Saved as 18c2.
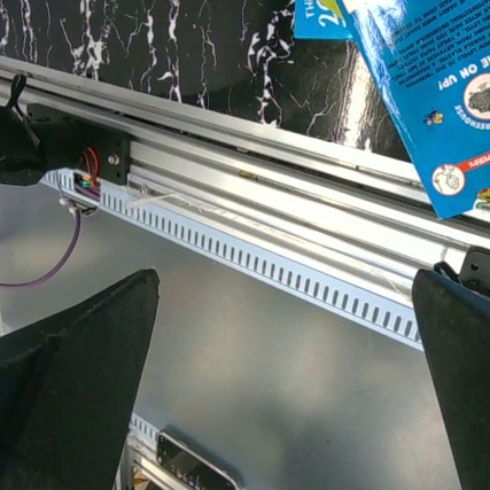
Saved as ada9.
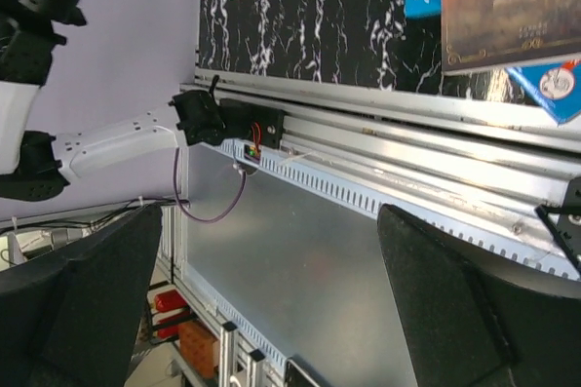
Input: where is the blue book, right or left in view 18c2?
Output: right
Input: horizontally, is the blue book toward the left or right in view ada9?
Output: right
